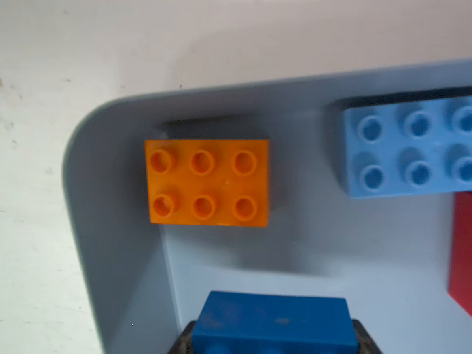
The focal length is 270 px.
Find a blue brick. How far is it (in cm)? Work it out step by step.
Pixel: (440, 145)
Endpoints: (433, 100), (441, 192)
Size in the image = sqrt((441 - 433)^2 + (192 - 100)^2) = 92 px
Real size: about 3.2 cm
Distance from the camera = focal length * real size / size in the image = 270 * 3.2 / 92 = 9.4 cm
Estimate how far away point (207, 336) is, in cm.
7.8
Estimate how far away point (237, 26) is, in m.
0.11
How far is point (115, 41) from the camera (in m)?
0.12
